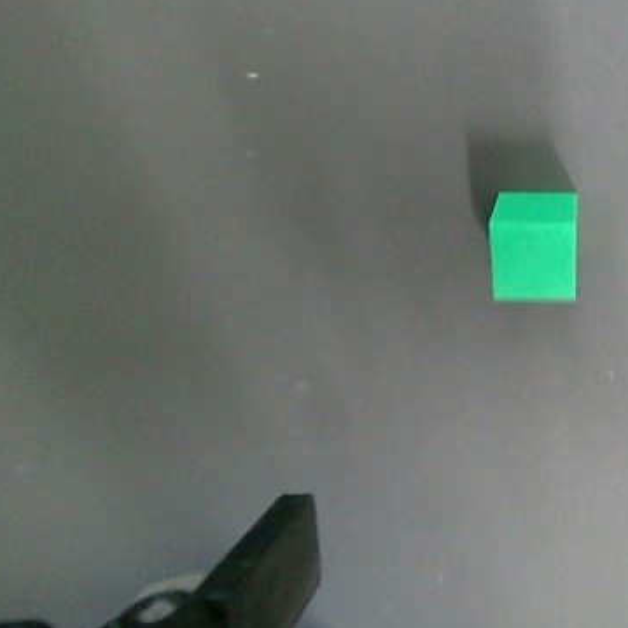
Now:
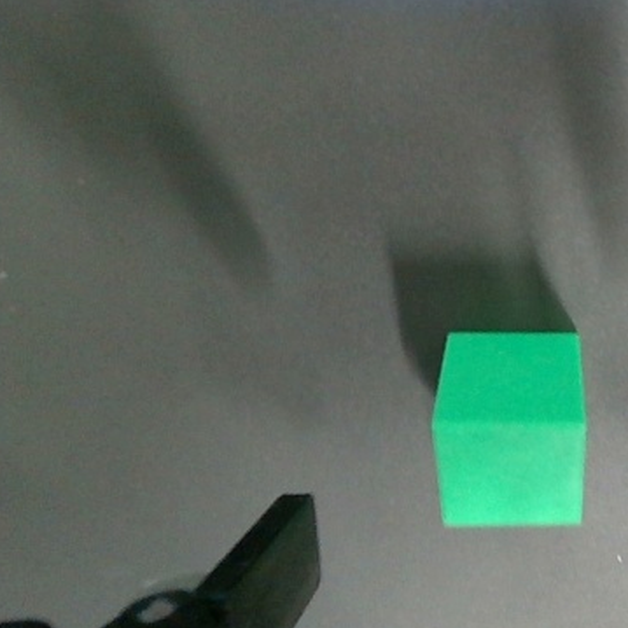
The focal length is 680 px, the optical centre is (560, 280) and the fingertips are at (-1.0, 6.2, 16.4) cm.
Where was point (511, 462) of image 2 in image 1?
[534, 252]
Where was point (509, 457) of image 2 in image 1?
[533, 248]
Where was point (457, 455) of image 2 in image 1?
[503, 247]
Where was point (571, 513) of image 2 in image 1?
[569, 288]
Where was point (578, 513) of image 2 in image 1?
[574, 290]
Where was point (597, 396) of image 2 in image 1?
[590, 238]
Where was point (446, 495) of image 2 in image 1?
[496, 276]
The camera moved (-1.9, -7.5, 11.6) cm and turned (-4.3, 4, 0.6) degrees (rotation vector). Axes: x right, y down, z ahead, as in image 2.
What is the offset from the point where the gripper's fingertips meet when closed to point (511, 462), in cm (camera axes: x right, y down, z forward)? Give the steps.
Same point in image 1: (534, 252)
Lens distortion: small
Without the rotation = (534, 252) rotated by (4.3, -4, -0.6) degrees = (485, 201)
Parallax in y = 201 - 462 = -261 px
Pixels from centre = 201 - 280 = -79 px
Depth = (focal length × move down - pixels from centre × move ahead) / parallax = (680 × (-7.5) - (-79) × 11.6) / (-261) = (-5100 - (-916.4)) / (-261) = -4183.6 / (-261) = 16.0 cm
Right of the camera = (x - centre x) × depth / focal length = (511 - 560) × 16.0 / 680 = -1.2 cm
Down from the camera = (y - centre y) × depth / focal length = (462 - 280) × 16.0 / 680 = 4.3 cm
From the fingertips = (right, down, depth) - fingertips = (-1.2, 4.3, 16.0) - (-1.0, 6.2, 16.4) = (-0.2, -1.9, -0.4) cm
Between the fingers? no
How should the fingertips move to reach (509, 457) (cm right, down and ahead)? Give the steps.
Same point in image 1: (533, 248)
Lens distortion: small
Without the rotation = (533, 248) rotated by (4.3, -4, -0.6) degrees = (484, 197)
Parallax in y = 197 - 457 = -260 px
Pixels from centre = 197 - 280 = -83 px
Depth = (focal length × move down - pixels from centre × move ahead) / parallax = (680 × (-7.5) - (-83) × 11.6) / (-260) = (-5100 - (-962.8)) / (-260) = -4137.2 / (-260) = 15.9 cm
Right of the camera = (x - centre x) × depth / focal length = (509 - 560) × 15.9 / 680 = -1.2 cm
Down from the camera = (y - centre y) × depth / focal length = (457 - 280) × 15.9 / 680 = 4.1 cm
From the fingertips = (right, down, depth) - fingertips = (-1.2, 4.1, 15.9) - (-1.0, 6.2, 16.4) = (-0.2, -2.1, -0.5) cm
Between the fingers? no
